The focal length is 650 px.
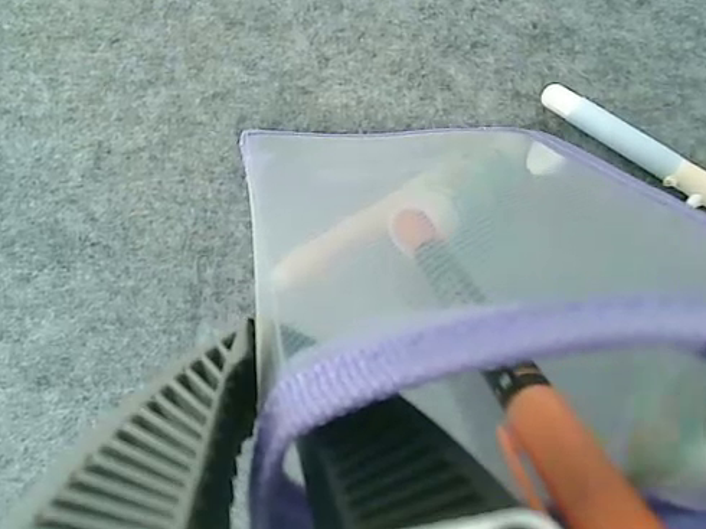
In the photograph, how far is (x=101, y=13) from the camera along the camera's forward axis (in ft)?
1.033

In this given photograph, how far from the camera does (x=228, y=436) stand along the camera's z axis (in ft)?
0.351

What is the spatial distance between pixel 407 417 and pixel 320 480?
1.7 centimetres

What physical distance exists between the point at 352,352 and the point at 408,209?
0.154 m

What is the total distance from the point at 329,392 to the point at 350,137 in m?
0.215

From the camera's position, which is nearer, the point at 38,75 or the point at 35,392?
the point at 35,392

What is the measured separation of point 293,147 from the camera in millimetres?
291

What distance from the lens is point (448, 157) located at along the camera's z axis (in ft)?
0.889

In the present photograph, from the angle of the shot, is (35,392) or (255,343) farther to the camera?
(35,392)

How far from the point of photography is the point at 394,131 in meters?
0.299

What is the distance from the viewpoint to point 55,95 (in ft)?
1.001

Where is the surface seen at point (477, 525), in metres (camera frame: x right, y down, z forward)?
(0.015, 0.031, 0.080)

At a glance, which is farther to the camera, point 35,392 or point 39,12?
point 39,12

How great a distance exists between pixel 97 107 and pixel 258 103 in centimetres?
7.8

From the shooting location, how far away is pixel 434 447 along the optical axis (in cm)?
9.8

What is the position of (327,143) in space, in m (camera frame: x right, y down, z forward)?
(-0.011, -0.055, 0.293)

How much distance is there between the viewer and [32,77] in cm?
30.8
